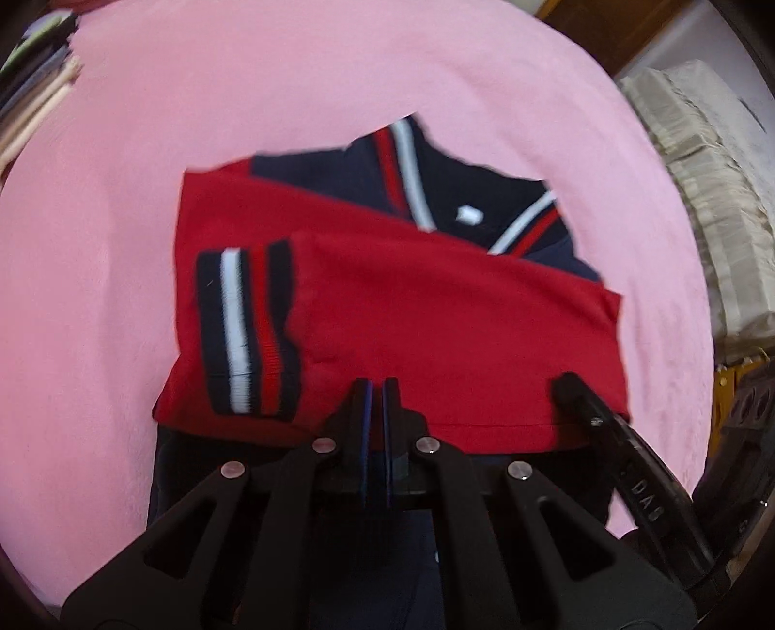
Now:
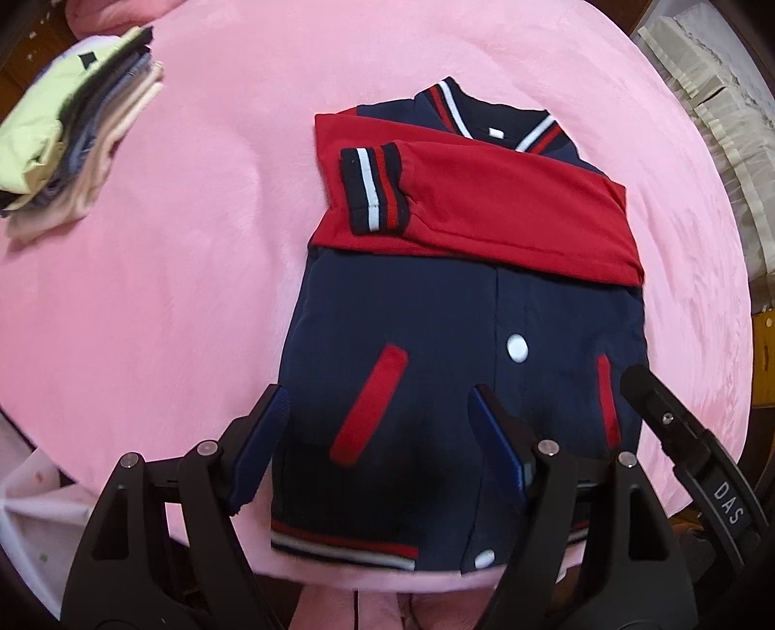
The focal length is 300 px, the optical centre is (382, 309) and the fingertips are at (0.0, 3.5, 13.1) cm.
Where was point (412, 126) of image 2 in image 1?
[332, 200]
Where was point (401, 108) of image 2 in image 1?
[322, 166]
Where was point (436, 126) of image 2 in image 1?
[374, 201]
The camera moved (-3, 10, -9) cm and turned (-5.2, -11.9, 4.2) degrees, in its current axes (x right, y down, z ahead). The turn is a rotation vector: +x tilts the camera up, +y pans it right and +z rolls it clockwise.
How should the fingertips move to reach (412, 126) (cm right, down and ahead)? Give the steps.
Same point in image 1: (332, 200)
Lens distortion: too large to triangulate
Depth by eye ~ 22.6 cm
Right of the camera ~ 2.6 cm
Down from the camera ~ -16.0 cm
From the fingertips = (right, down, depth) - fingertips = (2.6, -16.0, 22.6) - (0.0, 3.5, 13.1) = (2.6, -19.5, 9.5) cm
Between the fingers? no
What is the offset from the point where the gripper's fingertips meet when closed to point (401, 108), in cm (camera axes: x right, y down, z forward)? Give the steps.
Same point in image 1: (322, 166)
Lens distortion: too large to triangulate
Depth by eye ~ 24.3 cm
Right of the camera ~ 1.8 cm
Down from the camera ~ -19.5 cm
From the fingertips = (right, down, depth) - fingertips = (1.8, -19.5, 24.3) - (0.0, 3.5, 13.1) = (1.8, -23.0, 11.2) cm
Between the fingers? no
